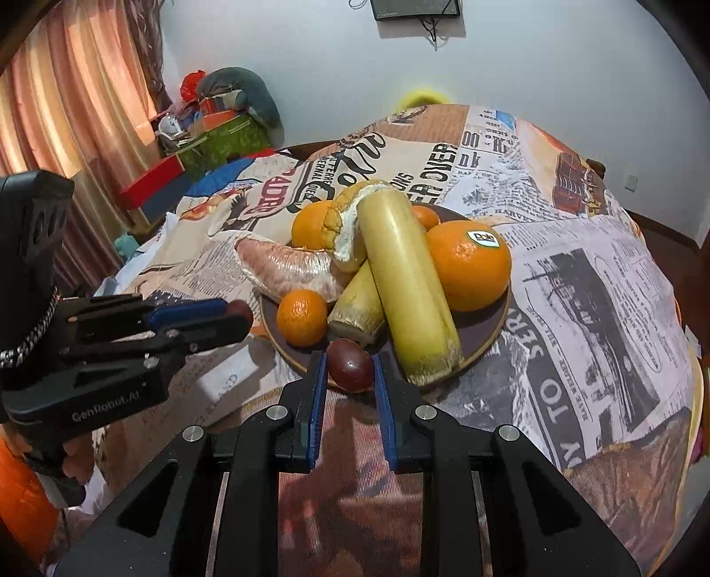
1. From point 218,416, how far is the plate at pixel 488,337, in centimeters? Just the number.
18.1
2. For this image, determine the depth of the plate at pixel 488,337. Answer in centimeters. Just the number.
15.2
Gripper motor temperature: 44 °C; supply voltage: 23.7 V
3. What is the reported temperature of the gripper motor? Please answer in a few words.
44 °C
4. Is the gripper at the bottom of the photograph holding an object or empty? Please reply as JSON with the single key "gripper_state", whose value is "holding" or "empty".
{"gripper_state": "holding"}
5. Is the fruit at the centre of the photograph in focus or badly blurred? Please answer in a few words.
It is in focus.
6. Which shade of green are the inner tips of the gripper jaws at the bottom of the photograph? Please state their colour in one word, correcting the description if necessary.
Blue
